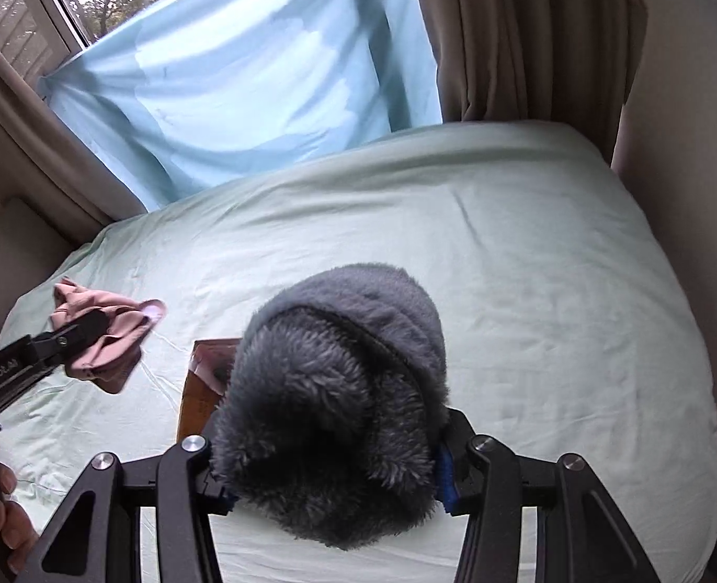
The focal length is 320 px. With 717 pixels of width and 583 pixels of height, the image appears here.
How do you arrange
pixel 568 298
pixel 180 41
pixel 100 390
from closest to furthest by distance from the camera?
pixel 568 298
pixel 100 390
pixel 180 41

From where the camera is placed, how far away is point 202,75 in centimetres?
71.8

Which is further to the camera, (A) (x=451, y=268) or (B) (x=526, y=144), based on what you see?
(B) (x=526, y=144)

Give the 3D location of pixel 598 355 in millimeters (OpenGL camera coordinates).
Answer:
(348, -88, -366)

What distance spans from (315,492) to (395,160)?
65.2 centimetres

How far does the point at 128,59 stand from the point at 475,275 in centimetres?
113.2

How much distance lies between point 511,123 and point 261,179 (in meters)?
0.612

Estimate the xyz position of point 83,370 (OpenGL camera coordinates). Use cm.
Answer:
(-19.3, -5.5, -16.1)

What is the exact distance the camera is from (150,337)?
22.73 inches

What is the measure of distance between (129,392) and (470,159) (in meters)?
0.852

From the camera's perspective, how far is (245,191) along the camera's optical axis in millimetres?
722

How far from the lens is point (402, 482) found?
0.072 metres

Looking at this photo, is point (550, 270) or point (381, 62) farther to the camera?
point (381, 62)

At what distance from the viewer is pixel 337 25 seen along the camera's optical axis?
643mm

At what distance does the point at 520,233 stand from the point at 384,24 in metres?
0.660

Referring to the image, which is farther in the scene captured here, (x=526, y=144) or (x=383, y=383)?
(x=526, y=144)

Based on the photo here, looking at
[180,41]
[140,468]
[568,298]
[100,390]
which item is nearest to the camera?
[140,468]

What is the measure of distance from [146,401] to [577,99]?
1.257 m

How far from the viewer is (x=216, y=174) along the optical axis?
103.5 cm

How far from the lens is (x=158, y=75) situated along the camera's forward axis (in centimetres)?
68.3

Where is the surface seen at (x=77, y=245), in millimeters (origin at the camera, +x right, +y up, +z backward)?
(-1159, 202, -950)

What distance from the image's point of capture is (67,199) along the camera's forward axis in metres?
0.776

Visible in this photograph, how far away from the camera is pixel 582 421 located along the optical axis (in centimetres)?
32.8
